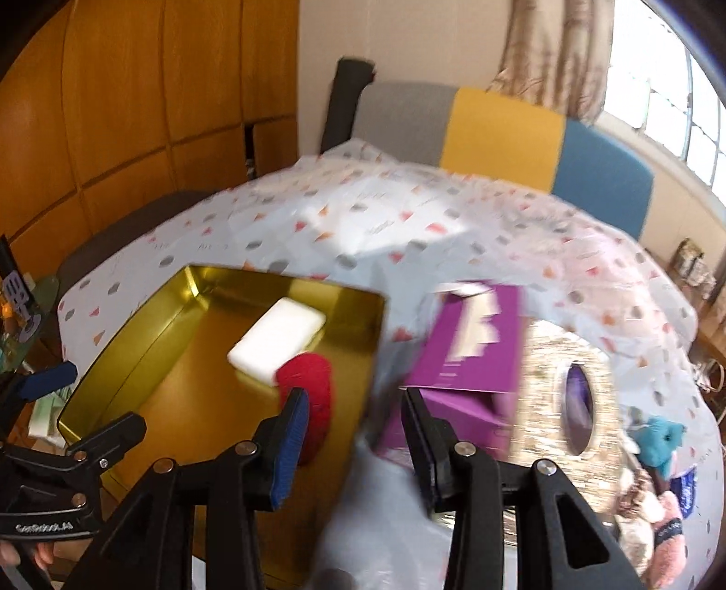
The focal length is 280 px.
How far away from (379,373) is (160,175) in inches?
42.86

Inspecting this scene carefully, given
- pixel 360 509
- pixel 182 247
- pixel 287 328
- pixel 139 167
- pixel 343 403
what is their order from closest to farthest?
pixel 360 509, pixel 343 403, pixel 287 328, pixel 182 247, pixel 139 167

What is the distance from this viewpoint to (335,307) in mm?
319

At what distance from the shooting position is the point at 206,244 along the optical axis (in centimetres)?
47.2

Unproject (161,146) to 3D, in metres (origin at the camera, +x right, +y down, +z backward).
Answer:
(-0.742, -0.580, -0.752)

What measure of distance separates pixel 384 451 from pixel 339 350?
5.00 inches

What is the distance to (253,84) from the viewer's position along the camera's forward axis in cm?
97.5

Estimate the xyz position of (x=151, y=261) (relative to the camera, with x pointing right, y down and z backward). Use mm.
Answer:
(-409, -76, -439)

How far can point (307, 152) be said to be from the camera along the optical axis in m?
1.44

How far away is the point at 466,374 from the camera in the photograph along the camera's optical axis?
0.13 meters

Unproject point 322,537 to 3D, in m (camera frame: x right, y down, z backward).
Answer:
(-0.029, 0.182, -0.154)

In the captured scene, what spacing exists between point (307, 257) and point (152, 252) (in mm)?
359

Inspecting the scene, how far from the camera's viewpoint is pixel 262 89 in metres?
1.03

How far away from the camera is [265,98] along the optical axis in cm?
108.1

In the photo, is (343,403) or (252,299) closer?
(343,403)

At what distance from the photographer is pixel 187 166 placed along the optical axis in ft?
2.96

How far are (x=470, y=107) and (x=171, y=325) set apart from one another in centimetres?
101.2

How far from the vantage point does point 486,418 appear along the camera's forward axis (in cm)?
12.7

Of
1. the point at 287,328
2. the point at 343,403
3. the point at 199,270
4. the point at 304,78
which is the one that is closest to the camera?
the point at 343,403

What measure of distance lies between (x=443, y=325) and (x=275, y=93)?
148.4 cm

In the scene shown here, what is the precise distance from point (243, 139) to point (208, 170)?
0.776 ft

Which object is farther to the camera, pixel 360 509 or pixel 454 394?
pixel 360 509

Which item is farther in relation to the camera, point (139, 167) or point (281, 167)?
point (281, 167)
